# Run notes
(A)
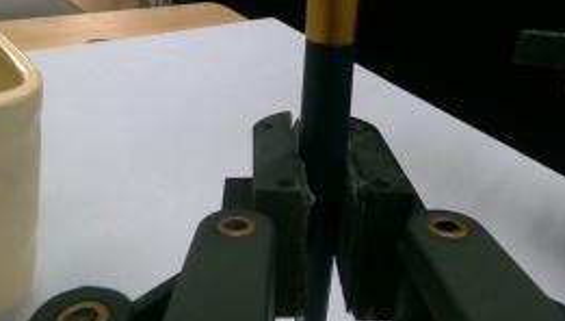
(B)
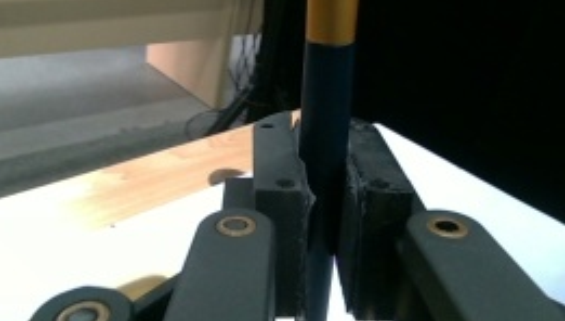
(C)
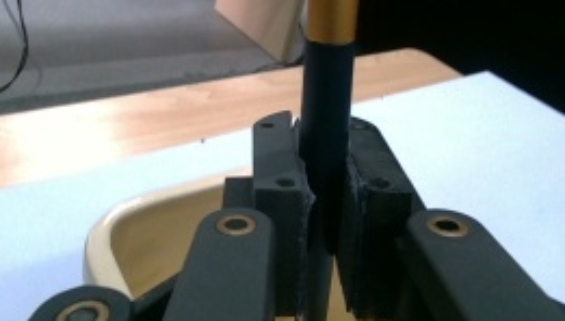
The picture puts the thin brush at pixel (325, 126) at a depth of 89 millimetres.
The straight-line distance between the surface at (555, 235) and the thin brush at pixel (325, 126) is 328 millimetres.
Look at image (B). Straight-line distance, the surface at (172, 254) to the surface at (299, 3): 1191 millimetres.
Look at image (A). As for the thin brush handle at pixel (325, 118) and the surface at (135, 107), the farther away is the surface at (135, 107).
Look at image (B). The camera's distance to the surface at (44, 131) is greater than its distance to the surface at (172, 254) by 1341 millimetres.
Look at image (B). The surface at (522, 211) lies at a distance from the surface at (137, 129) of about 1575 millimetres.
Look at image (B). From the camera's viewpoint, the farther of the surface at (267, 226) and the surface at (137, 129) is the surface at (137, 129).
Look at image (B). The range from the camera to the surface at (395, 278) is 85 millimetres.
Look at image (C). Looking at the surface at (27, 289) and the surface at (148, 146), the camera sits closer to the surface at (27, 289).
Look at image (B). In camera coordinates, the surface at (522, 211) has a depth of 529 millimetres.
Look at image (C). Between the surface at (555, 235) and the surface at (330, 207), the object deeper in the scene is the surface at (555, 235).
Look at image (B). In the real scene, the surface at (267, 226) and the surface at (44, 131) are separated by 1869 millimetres, point to point.
